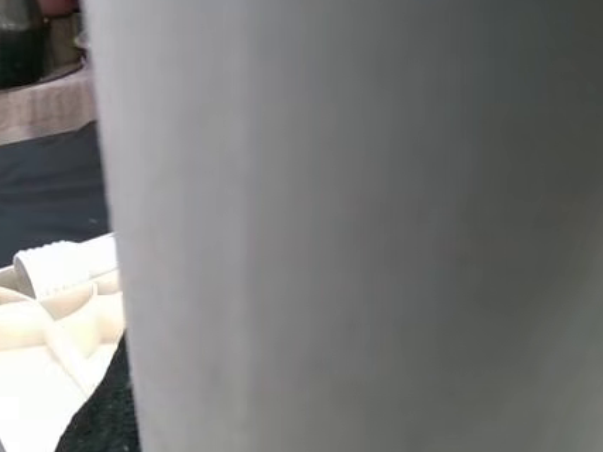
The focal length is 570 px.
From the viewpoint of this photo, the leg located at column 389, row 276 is 0.044 m away.
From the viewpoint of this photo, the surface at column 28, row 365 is 0.317 m away.
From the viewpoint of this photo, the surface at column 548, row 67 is 0.040 m away.
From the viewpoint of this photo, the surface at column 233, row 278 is 0.046 m away.
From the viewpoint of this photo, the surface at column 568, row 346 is 0.049 m away.
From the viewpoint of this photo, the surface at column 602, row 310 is 0.048 m away.
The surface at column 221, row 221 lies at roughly 0.045 m from the camera.
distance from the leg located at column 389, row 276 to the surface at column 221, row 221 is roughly 0.014 m
